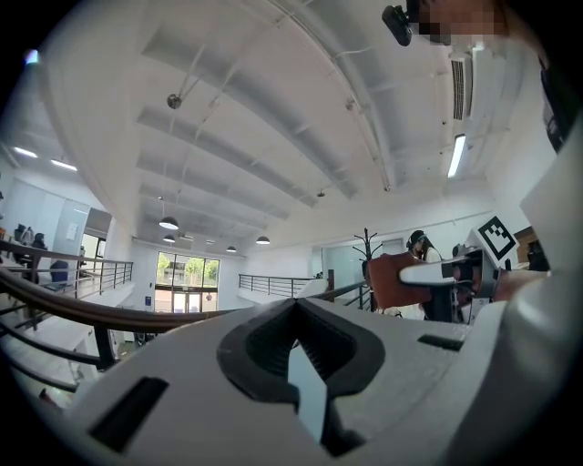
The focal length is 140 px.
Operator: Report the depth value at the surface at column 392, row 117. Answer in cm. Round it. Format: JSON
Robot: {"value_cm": 173}
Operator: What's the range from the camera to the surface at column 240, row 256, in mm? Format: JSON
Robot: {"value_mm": 6946}
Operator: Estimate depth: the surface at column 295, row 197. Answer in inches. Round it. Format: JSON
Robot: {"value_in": 174}
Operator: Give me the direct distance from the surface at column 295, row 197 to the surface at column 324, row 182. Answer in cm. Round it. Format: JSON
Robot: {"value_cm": 106}
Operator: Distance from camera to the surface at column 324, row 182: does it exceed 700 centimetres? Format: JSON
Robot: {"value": false}
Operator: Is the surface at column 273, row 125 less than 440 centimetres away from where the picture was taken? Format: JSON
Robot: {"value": true}
